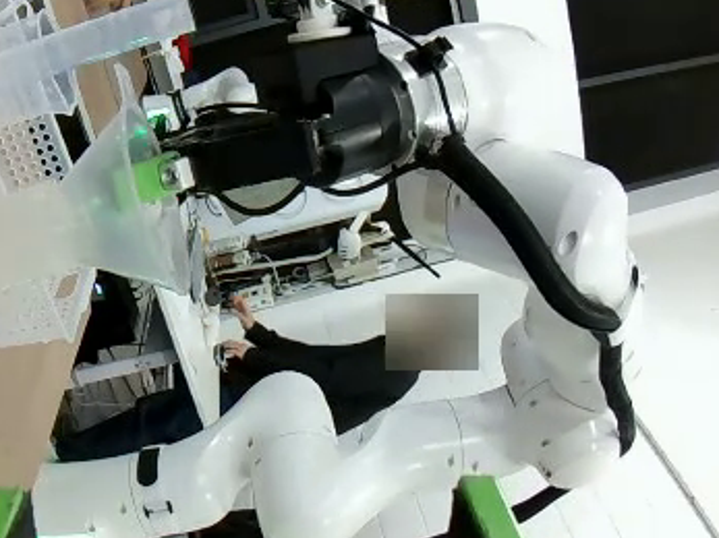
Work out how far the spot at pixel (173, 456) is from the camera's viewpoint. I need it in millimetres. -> 840 millimetres.
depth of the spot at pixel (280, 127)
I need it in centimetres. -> 39.0 centimetres.
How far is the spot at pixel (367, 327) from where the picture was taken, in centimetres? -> 468.0 centimetres.
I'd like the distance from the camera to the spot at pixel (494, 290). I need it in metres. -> 4.778 metres.
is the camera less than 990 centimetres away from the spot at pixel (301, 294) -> Yes.
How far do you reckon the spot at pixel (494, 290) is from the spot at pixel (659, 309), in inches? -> 42.9 inches.
